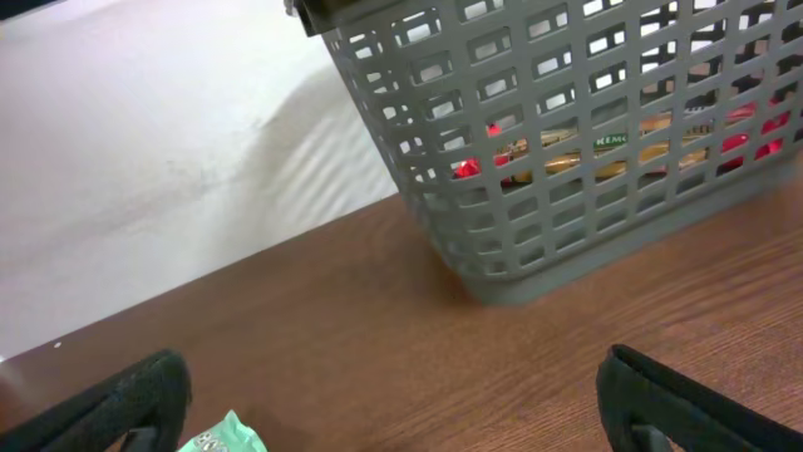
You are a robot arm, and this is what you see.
The lateral offset of the green food pouch seen at x=221, y=435 from the gripper fingertips is one hundred thirty-seven millimetres to the left.
From the lens, the green food pouch seen at x=221, y=435 is about three hundred six millimetres away.
